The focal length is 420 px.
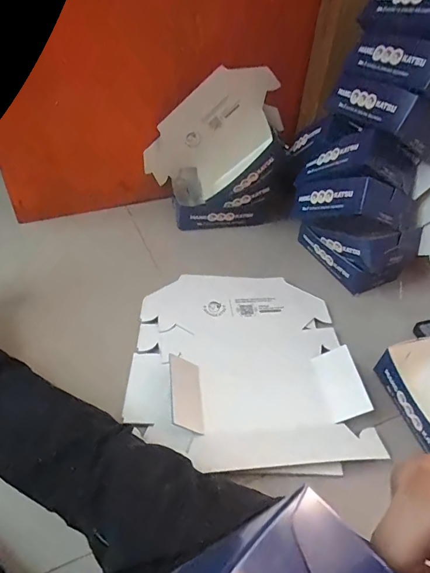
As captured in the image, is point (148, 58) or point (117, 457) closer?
point (117, 457)

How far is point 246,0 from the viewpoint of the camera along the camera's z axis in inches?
38.54

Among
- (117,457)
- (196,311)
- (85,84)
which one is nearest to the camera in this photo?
(117,457)

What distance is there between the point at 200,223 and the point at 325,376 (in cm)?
41.9

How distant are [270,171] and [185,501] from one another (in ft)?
2.034

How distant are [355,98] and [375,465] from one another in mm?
577

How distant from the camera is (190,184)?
943 millimetres

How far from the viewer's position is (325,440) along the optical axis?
565 mm

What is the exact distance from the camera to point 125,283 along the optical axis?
81.6cm

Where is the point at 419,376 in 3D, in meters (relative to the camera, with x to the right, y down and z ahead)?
(0.319, 0.140, 0.655)

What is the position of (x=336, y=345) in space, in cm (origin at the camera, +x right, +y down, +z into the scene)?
(19.4, 9.3, 66.9)

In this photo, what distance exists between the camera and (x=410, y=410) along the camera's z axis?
564mm

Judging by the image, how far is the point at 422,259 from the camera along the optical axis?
75.0 cm

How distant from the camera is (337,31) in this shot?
0.753m

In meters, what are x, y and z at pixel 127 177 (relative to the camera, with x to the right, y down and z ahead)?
(-0.197, -0.245, 0.940)

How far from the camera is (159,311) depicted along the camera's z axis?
704 millimetres

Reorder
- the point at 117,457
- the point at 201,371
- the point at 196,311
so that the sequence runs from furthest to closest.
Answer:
the point at 196,311, the point at 201,371, the point at 117,457

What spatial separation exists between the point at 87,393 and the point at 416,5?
828 millimetres

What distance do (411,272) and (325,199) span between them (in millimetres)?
206

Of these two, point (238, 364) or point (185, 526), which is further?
point (238, 364)

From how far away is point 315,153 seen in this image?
0.782 meters

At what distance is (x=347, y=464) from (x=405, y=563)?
43.2 centimetres
